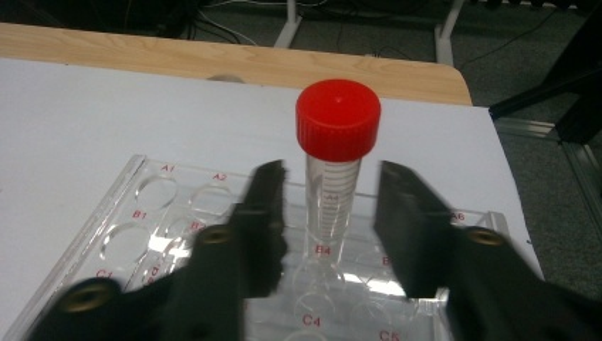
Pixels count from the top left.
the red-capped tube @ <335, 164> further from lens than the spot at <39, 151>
no
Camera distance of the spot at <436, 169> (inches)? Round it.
9 inches
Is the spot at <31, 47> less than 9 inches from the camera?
no
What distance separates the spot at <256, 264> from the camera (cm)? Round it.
8 centimetres
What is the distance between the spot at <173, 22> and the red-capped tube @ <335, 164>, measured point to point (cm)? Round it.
169 centimetres
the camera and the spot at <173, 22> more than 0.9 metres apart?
yes
